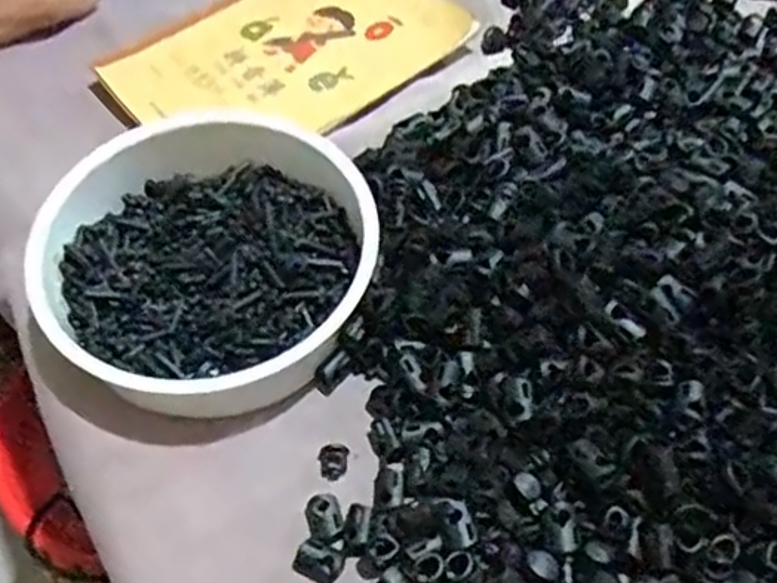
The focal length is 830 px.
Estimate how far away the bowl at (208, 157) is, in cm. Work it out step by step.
Opposite edges: (23, 265), (377, 265)
Physical size ≈ 17.5 cm
Size in the image = 377 - 23 = 354 px
Depth = focal length · physical size / size in the image = 830 · 17.5 / 354 = 41.0 cm
